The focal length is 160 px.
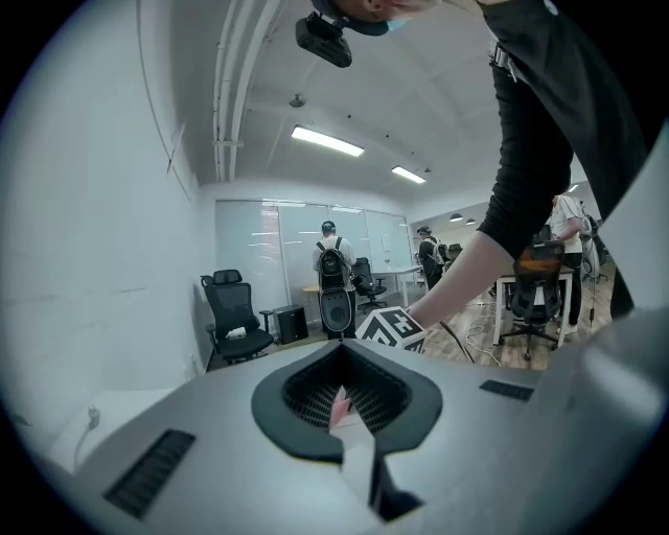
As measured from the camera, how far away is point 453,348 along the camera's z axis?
144.1 cm

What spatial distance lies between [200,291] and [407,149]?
5190mm

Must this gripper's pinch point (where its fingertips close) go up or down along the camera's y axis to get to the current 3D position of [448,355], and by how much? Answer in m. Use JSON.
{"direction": "down", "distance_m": 0.933}

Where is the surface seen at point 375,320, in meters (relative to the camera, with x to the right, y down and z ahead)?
(0.054, 0.077, 0.208)

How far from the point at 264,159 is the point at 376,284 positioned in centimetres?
372.9

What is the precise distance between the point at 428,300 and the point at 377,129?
3.847 metres

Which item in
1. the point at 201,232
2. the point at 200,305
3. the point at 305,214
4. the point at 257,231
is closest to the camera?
the point at 200,305

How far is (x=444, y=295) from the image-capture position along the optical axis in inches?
8.97

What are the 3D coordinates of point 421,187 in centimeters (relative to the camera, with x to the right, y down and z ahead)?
(280.9, -255.6, 455.8)

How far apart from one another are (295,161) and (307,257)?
212.7cm

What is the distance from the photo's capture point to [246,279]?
2436mm

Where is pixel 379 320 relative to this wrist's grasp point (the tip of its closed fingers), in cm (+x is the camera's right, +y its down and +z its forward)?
(5.0, 2.2, 9.2)

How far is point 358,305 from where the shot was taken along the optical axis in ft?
11.708

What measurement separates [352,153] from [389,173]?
231.9cm

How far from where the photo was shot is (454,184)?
3.711 meters

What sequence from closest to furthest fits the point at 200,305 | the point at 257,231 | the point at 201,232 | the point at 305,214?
the point at 200,305
the point at 201,232
the point at 257,231
the point at 305,214

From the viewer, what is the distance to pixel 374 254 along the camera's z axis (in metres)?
4.131

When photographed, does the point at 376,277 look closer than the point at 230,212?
No

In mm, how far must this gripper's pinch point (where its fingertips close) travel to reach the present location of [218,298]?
2019

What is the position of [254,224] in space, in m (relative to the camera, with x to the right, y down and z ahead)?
(-1.461, -0.720, 2.573)

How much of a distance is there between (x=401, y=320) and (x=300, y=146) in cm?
355.9

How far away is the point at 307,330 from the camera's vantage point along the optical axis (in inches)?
100.20

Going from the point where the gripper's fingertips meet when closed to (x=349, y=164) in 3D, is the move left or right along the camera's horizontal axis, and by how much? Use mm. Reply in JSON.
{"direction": "right", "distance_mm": 308}

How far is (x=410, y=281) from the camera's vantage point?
200.02 inches

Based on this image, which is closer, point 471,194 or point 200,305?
point 200,305

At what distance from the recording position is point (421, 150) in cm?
333.5
